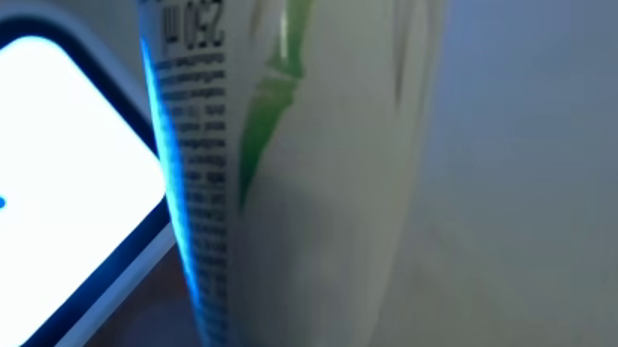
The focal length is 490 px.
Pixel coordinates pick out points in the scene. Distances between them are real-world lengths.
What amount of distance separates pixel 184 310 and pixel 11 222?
14.1 centimetres

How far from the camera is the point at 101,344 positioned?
212 millimetres

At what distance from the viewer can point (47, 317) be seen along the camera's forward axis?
131 mm

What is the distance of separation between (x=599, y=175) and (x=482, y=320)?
12.0cm

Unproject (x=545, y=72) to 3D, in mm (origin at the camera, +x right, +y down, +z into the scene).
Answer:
(79, -34, 171)

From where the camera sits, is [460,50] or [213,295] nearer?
[213,295]

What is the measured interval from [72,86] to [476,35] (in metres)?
0.13

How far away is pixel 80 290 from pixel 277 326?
0.10m

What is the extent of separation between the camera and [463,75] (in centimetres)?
17.6

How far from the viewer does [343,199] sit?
0.192 ft

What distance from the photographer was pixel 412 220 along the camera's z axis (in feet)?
0.76

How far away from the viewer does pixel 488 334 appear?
0.29 m

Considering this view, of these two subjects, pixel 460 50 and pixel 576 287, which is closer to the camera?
pixel 460 50

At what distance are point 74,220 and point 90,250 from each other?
0.01m

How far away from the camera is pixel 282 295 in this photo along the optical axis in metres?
0.06

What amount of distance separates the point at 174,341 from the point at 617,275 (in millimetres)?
219

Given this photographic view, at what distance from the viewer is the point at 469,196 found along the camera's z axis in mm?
216

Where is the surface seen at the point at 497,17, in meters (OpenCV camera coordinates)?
(0.059, -0.049, 0.161)

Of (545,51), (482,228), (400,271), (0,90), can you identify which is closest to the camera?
(0,90)

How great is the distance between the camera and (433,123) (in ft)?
0.63

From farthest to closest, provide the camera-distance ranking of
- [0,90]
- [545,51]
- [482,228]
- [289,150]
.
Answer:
[482,228], [545,51], [0,90], [289,150]

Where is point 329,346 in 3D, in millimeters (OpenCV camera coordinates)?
(3, 22, 61)

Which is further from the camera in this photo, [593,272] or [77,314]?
[593,272]
